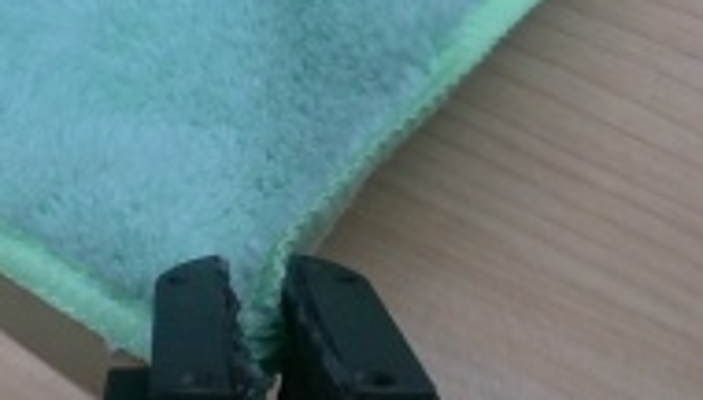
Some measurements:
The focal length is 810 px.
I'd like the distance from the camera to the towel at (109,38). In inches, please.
I'd say 6.5 inches.
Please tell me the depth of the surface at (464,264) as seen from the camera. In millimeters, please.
About 142 millimeters from the camera.
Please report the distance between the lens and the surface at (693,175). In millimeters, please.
About 159 millimeters from the camera.
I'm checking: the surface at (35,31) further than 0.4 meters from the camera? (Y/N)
N
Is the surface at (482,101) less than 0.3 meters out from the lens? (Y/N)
Y
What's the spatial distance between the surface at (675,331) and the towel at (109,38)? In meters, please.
approx 0.117 meters
